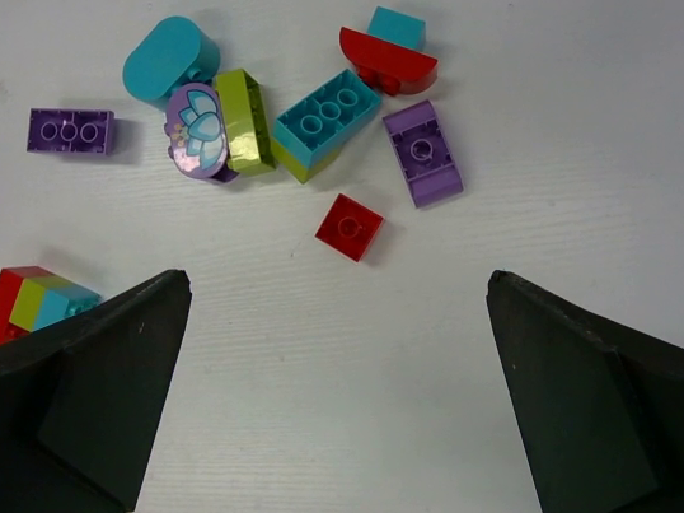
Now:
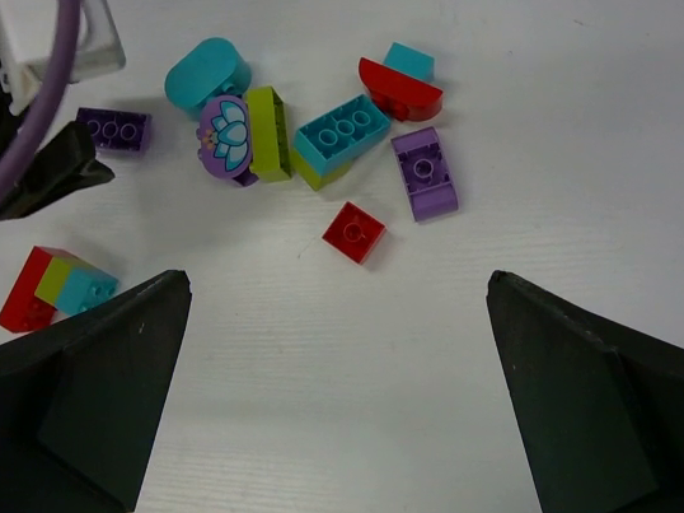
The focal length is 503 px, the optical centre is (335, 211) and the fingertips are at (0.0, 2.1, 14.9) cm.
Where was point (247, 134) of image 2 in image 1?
[220, 126]
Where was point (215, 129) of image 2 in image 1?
[184, 123]
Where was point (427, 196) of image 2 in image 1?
[427, 180]
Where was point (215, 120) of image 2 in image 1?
[183, 113]
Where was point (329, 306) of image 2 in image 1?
[329, 307]
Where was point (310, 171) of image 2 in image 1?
[295, 163]
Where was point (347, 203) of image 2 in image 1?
[339, 195]
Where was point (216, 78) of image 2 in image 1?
[180, 64]
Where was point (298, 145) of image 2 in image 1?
[278, 136]
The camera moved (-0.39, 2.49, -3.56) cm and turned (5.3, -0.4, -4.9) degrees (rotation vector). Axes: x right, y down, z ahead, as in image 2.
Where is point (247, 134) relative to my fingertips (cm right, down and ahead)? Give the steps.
Match in image 1: (220, 126)
Lens distortion: small
With the camera's turn undone = (220, 126) rotated by (-5.3, 0.4, 4.9) degrees = (231, 164)
Shift in y = 164 - 134 = 30 px
Pixels from centre = 164 - 211 = -47 px
Depth = (focal length * move down - pixels from centre * move ahead) / shift = (503 * 2.49 - (-47) * (-3.56)) / 30 = (1252.47 - 167.32) / 30 = 1085.15 / 30 = 36.2 cm
Right of the camera = (x - centre x) * depth / focal length = (247 - 335) * 36.2 / 503 = -6.3 cm
Down from the camera = (y - centre y) * depth / focal length = (134 - 211) * 36.2 / 503 = -5.5 cm
Offset = (right, down, depth) - fingertips = (-6.3, -5.5, 36.2) - (0.0, 2.1, 14.9) = (-6.3, -7.6, 21.3) cm
Is that point where the fingertips would close? no
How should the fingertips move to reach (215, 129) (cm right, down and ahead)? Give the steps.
Match in image 1: (184, 123)
Lens distortion: small
With the camera's turn undone = (184, 123) rotated by (-5.3, 0.4, 4.9) degrees = (196, 158)
Shift in y = 158 - 129 = 29 px
Pixels from centre = 158 - 211 = -53 px
Depth = (focal length * move down - pixels from centre * move ahead) / shift = (503 * 2.49 - (-53) * (-3.56)) / 29 = (1252.47 - 188.68) / 29 = 1063.79 / 29 = 36.7 cm
Right of the camera = (x - centre x) * depth / focal length = (215 - 335) * 36.7 / 503 = -8.8 cm
Down from the camera = (y - centre y) * depth / focal length = (129 - 211) * 36.7 / 503 = -6.0 cm
Offset = (right, down, depth) - fingertips = (-8.8, -6.0, 36.7) - (0.0, 2.1, 14.9) = (-8.8, -8.1, 21.8) cm
Is that point where the fingertips would close? no
